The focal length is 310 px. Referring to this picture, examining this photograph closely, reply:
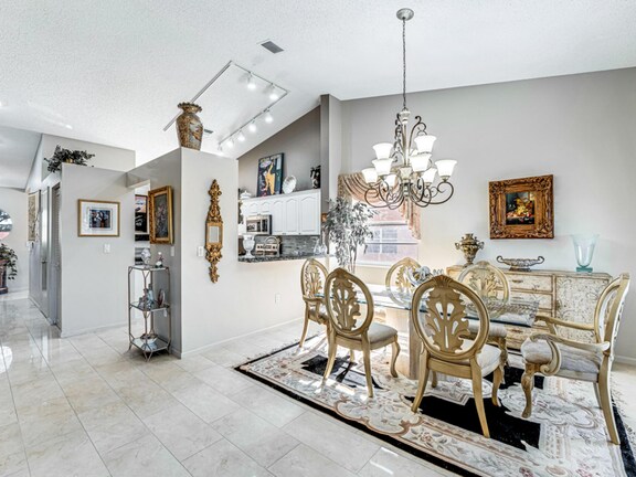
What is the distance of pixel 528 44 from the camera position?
10.9ft

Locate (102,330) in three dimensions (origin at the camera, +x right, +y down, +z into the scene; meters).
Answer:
(-3.07, 1.31, 4.36)

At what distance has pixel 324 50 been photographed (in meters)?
3.77

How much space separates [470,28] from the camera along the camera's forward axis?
313 centimetres

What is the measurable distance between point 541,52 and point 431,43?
1170mm

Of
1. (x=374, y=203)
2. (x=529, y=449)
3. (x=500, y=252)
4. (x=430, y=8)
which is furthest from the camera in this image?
(x=374, y=203)

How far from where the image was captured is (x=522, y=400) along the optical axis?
2.63 meters

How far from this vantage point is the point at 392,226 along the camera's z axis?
526 cm

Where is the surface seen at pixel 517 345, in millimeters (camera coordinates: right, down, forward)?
(2416, 1297, 3890)

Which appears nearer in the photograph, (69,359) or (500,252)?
(69,359)

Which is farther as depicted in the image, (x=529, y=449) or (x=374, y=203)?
(x=374, y=203)

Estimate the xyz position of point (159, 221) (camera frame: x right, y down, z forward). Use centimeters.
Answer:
(-190, -20, 370)

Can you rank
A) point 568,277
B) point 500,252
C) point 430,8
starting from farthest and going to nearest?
1. point 500,252
2. point 568,277
3. point 430,8

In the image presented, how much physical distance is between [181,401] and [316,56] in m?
4.04

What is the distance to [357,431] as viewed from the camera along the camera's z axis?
85.8 inches

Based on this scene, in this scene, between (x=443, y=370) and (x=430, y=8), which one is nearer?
(x=443, y=370)

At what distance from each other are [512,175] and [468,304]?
2.36 metres

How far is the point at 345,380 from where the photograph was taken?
9.61ft

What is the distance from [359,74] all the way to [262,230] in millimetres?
3262

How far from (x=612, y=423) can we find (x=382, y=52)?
393 centimetres

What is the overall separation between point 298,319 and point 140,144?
13.9ft

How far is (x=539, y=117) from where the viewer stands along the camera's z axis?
4.00 metres

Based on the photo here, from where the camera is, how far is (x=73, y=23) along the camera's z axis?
2.99 meters
